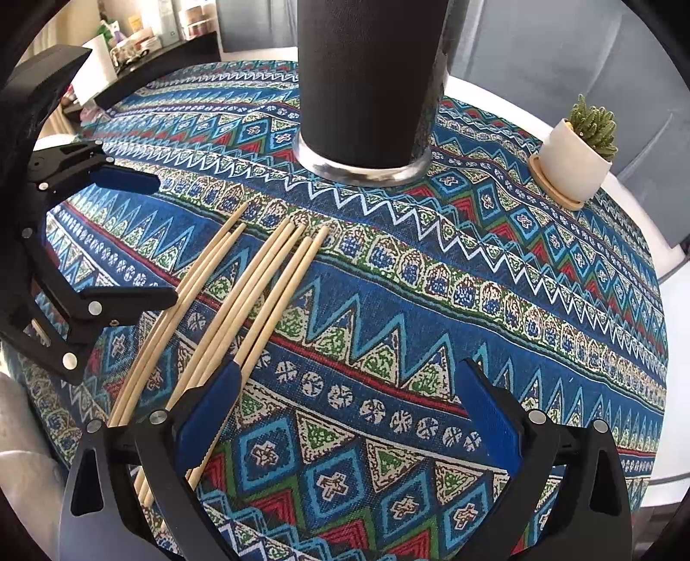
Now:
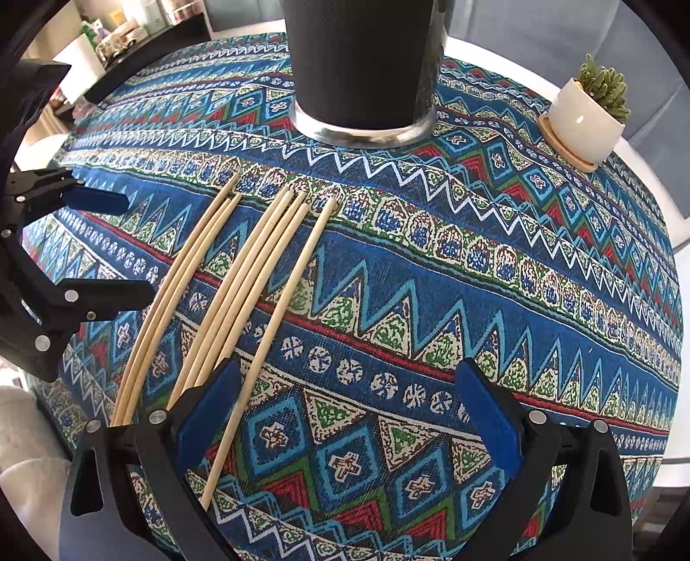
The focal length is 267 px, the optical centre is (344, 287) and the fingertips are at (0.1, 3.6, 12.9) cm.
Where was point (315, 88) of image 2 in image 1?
[319, 121]
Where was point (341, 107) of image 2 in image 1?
[342, 143]
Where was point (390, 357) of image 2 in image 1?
[378, 385]
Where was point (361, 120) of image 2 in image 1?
[361, 158]
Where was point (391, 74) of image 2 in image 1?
[393, 115]
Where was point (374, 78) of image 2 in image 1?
[377, 118]
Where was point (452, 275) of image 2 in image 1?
[439, 311]
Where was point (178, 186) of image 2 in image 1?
[182, 206]
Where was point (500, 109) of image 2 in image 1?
[492, 150]
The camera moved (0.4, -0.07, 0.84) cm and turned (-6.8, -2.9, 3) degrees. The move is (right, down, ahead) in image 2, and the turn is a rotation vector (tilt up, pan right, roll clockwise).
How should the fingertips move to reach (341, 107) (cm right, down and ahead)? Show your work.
Same point in image 1: (342, 143)
Lens distortion: too large to triangulate
Depth by eye ~ 14.0 cm
Right of the camera ~ -0.2 cm
Down from the camera ~ -11.3 cm
Offset = (right, down, depth) - fingertips = (-0.2, -11.3, 14.0) - (0.1, 3.6, 12.9) = (-0.3, -14.9, 1.1) cm
Between the fingers? no
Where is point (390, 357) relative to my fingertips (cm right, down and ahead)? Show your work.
Same point in image 1: (378, 385)
Lens distortion: small
With the camera's turn undone = (378, 385) rotated by (6.8, 2.9, -3) degrees = (395, 349)
Shift in y = 349 - 357 = -8 px, too small to triangulate
Depth by eye ~ 11.7 cm
Right of the camera ~ 2.1 cm
Down from the camera ~ 3.2 cm
Offset = (right, down, depth) - fingertips = (2.1, 3.2, 11.7) - (0.1, 3.6, 12.9) = (2.0, -0.4, -1.2) cm
Between the fingers? yes
